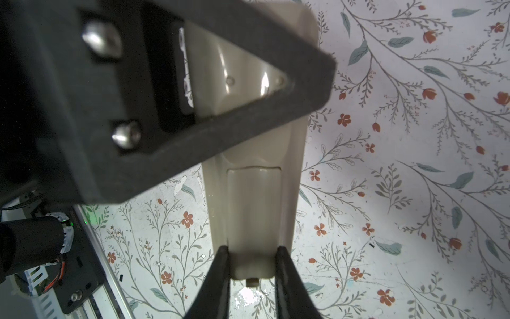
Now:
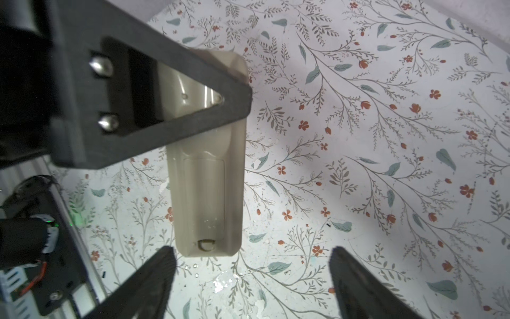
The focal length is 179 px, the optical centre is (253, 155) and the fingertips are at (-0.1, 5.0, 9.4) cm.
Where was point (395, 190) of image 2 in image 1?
[463, 207]
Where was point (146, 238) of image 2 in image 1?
[162, 244]
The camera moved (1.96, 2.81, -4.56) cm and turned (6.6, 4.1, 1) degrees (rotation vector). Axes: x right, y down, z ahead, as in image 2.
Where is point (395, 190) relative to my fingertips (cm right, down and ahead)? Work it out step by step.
Match in image 1: (463, 207)
Lens distortion: small
Corrected for the turn = (463, 207) rotated by (-6.6, -4.1, -1) degrees = (443, 222)
Disparity in x = 443 − 395 = 48 px
Pixels from centre = 443 − 253 = 190 px
Depth = (focal length × move right − pixels from centre × move ahead) ÷ disparity = (179 × 1.96 − 190 × (-4.56)) ÷ 48 = (350.84 − (-866.4)) ÷ 48 = 1217.24 ÷ 48 = 25.4 cm
Right of the camera ≈ 20.3 cm
Down from the camera ≈ 4.7 cm
From the fingertips = (right, down, depth) − fingertips = (20.3, 4.7, 25.4) − (-0.1, 5.0, 9.4) = (20.4, -0.3, 16.0) cm
Between the fingers? no
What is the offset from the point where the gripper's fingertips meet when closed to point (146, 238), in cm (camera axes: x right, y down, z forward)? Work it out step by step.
Match in image 1: (162, 244)
Lens distortion: small
Corrected for the turn = (162, 244) rotated by (-6.6, -4.1, -1) degrees = (140, 278)
Disparity in y = 278 − 238 = 40 px
Pixels from centre = 278 − 155 = 123 px
Depth = (focal length × move down − pixels from centre × move ahead) ÷ disparity = (179 × 2.81 − 123 × (-4.56)) ÷ 40 = (502.99 − (-560.88)) ÷ 40 = 1063.87 ÷ 40 = 26.6 cm
Right of the camera ≈ -16.0 cm
Down from the camera ≈ 11.6 cm
From the fingertips = (right, down, depth) − fingertips = (-16.0, 11.6, 26.6) − (-0.1, 5.0, 9.4) = (-15.9, 6.6, 17.2) cm
Between the fingers? no
